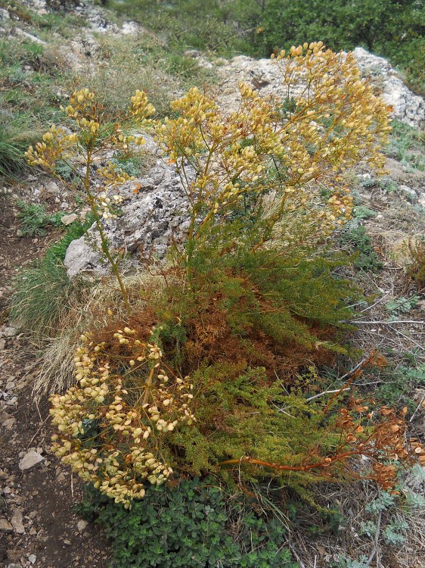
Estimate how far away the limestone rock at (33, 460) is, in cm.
289.3
